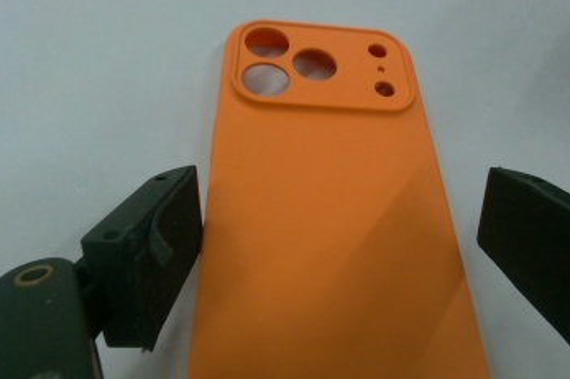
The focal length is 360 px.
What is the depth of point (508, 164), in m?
0.14
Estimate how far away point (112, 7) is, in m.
0.16
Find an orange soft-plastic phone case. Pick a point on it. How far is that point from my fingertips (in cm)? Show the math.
Where the fingertips would meet: at (334, 205), depth ≈ 11.4 cm
Orange soft-plastic phone case: at (334, 299), depth ≈ 8.3 cm
Ahead = object depth - fingertip depth = 8.3 - 11.4 = -3.1 cm
Right of the fingertips ≈ -0.3 cm
Down from the fingertips ≈ 2.0 cm
Distance = √(ahead² + right² + down²) = √((-3.1)² + (-0.3)² + 2.0²) = 3.7 cm
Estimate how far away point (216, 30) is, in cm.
15.6
